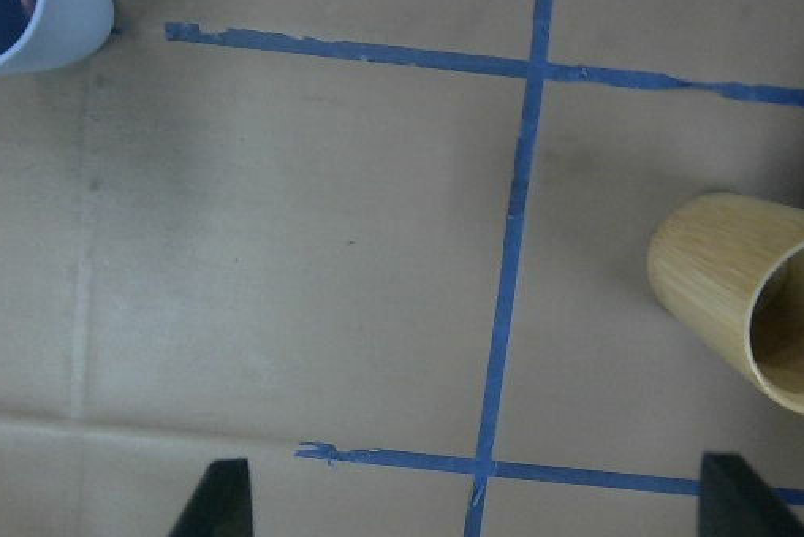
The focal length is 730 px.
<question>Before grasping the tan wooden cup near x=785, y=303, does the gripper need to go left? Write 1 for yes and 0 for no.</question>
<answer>0</answer>
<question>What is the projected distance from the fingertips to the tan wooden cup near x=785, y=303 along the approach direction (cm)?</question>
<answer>approx. 24.3 centimeters</answer>
